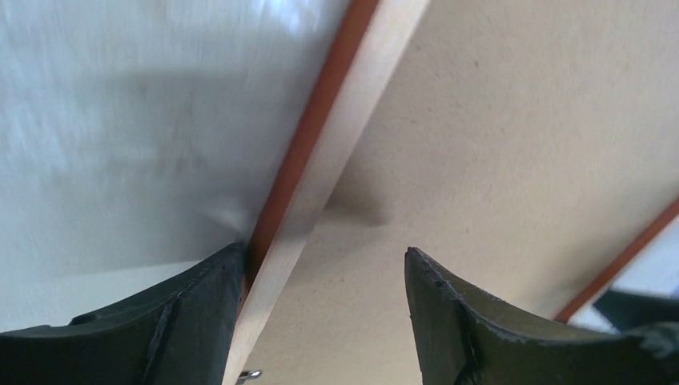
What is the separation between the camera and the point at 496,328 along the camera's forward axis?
0.214 feet

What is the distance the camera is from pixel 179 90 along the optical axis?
10.3 centimetres

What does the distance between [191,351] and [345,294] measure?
0.109 meters

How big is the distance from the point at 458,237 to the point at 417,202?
0.155ft

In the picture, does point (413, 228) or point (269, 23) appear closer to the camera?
point (269, 23)

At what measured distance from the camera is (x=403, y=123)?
139 millimetres

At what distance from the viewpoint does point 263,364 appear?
19.8 cm

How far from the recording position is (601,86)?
170mm

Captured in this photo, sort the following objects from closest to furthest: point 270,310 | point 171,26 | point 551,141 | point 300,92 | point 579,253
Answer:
point 171,26 < point 300,92 < point 270,310 < point 551,141 < point 579,253

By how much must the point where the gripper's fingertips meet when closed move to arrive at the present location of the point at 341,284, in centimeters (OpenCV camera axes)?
(0.6, 2.3, 3.5)

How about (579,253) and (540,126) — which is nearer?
(540,126)

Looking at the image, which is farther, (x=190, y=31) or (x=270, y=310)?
(x=270, y=310)

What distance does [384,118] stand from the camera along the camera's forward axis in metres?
0.134

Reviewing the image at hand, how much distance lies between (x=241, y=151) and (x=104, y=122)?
0.041 m

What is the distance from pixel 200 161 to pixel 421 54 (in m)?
0.087

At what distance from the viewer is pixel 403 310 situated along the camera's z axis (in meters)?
0.223

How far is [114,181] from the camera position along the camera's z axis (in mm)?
112

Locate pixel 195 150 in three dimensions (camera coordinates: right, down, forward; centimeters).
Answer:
(-5.1, -1.5, 11.6)

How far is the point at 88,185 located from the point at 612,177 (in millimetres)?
286

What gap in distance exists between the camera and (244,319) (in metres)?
0.153

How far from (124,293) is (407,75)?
0.467ft

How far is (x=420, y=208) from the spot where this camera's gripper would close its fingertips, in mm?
55

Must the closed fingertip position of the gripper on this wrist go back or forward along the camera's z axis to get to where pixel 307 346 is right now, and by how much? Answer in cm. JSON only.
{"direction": "forward", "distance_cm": 5.7}

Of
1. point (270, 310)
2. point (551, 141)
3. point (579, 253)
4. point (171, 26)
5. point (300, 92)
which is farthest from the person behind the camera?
point (579, 253)

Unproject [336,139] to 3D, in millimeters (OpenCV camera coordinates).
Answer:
(-3, -20, 125)

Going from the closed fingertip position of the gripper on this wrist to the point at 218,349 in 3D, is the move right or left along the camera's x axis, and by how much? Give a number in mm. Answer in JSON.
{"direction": "left", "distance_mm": 32}

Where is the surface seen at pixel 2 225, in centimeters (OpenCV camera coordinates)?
(-10.8, 1.0, 10.8)
